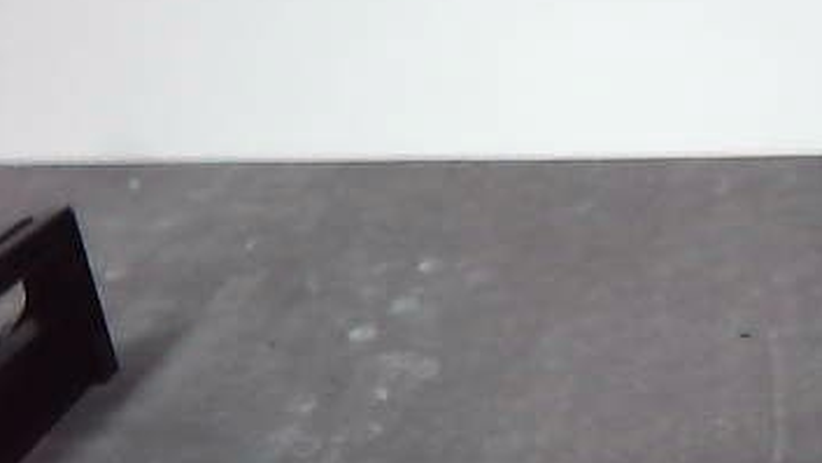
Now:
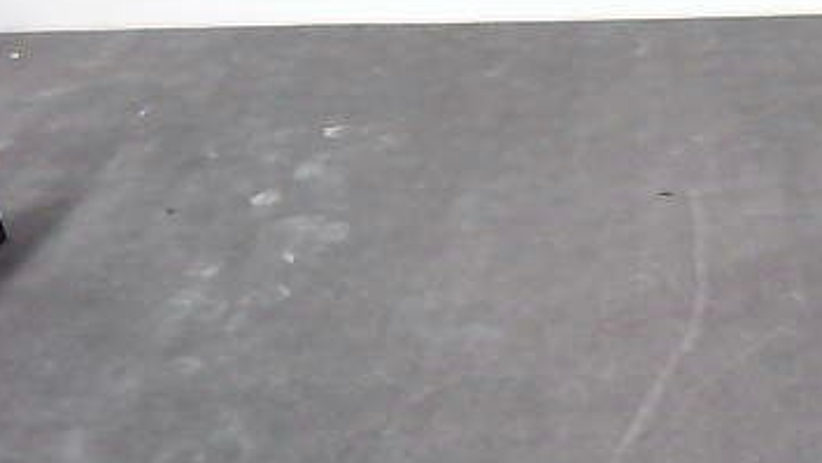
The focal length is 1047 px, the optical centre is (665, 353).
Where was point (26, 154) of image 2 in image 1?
[141, 284]
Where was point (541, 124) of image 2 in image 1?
[624, 262]
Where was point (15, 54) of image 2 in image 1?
[134, 185]
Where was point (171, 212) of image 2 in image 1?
[273, 346]
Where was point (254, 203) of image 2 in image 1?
[352, 338]
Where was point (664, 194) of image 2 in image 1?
[744, 336]
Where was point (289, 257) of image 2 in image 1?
[383, 393]
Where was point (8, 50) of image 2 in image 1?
[128, 180]
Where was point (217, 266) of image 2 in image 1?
[314, 401]
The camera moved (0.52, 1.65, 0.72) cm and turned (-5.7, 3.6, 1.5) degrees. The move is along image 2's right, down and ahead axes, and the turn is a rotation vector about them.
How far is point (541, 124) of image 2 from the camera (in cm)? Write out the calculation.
In image 1: (624, 262)
Lens distortion: small
Corrected for the turn = (624, 262) rotated by (5.7, -3.6, -1.5) degrees = (553, 157)
Disparity in y = 157 − 124 = 33 px
Pixels from centre = 157 − 353 = -196 px
Depth = (focal length × move down − pixels from centre × move ahead) / disparity = (1047 × 1.65 − (-196) × 0.72) / 33 = (1727.55 − (-141.12)) / 33 = 1868.67 / 33 = 56.6 cm
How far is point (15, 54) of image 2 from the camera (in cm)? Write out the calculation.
In image 1: (134, 185)
Lens distortion: small
Corrected for the turn = (134, 185) rotated by (5.7, -3.6, -1.5) degrees = (30, 84)
Disparity in y = 84 − 54 = 30 px
Pixels from centre = 84 − 353 = -269 px
Depth = (focal length × move down − pixels from centre × move ahead) / disparity = (1047 × 1.65 − (-269) × 0.72) / 30 = (1727.55 − (-193.68)) / 30 = 1921.23 / 30 = 64.0 cm
